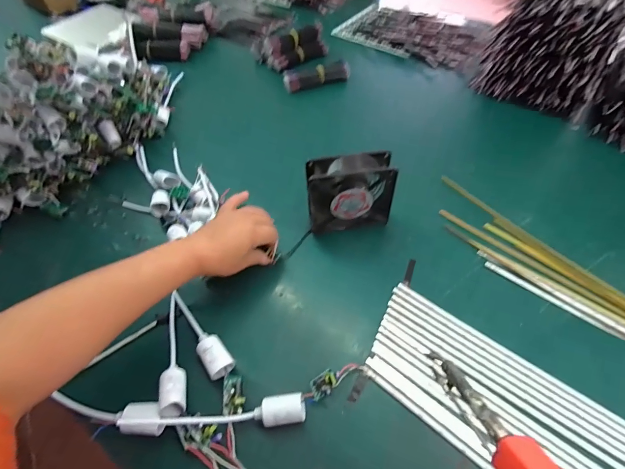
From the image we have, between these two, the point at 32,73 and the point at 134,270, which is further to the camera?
the point at 32,73

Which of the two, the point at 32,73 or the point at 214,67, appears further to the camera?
the point at 214,67

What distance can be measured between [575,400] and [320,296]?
12.30 inches

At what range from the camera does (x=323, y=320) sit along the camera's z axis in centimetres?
46.0

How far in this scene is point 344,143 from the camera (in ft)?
2.596

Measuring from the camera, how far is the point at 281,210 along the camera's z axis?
74.2 centimetres

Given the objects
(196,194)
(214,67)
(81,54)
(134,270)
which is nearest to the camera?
(134,270)

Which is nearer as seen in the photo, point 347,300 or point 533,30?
point 347,300

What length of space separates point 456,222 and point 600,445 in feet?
1.010

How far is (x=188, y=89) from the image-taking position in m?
0.805

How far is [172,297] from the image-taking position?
1.568ft

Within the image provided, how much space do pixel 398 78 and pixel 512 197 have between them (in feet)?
1.285

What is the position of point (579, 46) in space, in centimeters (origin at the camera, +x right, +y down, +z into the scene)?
(48.0, -33.9, 62.3)

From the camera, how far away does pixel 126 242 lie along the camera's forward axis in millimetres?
553

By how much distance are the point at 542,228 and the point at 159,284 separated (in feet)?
1.912

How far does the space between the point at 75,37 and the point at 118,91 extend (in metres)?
0.692

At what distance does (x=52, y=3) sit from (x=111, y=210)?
1.104 meters

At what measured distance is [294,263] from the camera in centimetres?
51.7

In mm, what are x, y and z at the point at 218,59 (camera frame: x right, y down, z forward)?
(-256, -476, 942)

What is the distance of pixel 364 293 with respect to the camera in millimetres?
474

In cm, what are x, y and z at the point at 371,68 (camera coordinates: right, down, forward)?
(14.8, -41.6, 86.5)

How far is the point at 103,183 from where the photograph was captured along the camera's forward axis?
0.636 m

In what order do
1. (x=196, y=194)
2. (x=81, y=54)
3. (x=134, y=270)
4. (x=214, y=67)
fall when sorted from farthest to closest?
(x=214, y=67)
(x=81, y=54)
(x=196, y=194)
(x=134, y=270)
